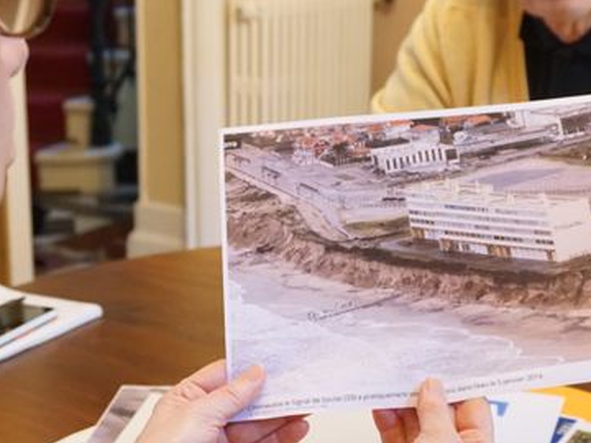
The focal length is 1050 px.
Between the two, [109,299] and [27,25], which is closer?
[27,25]

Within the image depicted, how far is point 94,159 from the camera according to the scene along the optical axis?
15.0 feet

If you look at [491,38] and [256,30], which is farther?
[256,30]

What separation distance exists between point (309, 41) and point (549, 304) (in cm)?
269

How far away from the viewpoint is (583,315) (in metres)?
0.84

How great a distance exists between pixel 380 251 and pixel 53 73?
14.7 feet

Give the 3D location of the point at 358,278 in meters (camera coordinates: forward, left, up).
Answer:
(0.86, -0.05, -0.05)

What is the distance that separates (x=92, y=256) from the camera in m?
3.77

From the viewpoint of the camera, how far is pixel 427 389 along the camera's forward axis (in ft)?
2.64

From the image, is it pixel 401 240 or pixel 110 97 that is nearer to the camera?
pixel 401 240

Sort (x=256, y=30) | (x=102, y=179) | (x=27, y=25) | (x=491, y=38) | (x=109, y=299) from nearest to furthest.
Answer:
(x=27, y=25), (x=109, y=299), (x=491, y=38), (x=256, y=30), (x=102, y=179)

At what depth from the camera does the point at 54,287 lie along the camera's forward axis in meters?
1.36

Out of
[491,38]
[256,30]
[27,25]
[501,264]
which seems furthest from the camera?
[256,30]

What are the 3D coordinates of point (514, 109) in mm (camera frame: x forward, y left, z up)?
(889, -188, 96)

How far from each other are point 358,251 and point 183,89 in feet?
8.62

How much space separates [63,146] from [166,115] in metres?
1.40

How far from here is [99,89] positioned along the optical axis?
15.7 feet

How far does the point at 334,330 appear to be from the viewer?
0.84m

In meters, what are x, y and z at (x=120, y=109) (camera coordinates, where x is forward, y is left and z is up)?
(4.96, 0.82, 0.53)

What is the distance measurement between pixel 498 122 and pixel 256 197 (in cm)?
21

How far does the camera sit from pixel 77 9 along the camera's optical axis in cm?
540

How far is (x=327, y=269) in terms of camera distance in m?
0.87

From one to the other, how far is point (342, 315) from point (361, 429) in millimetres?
182
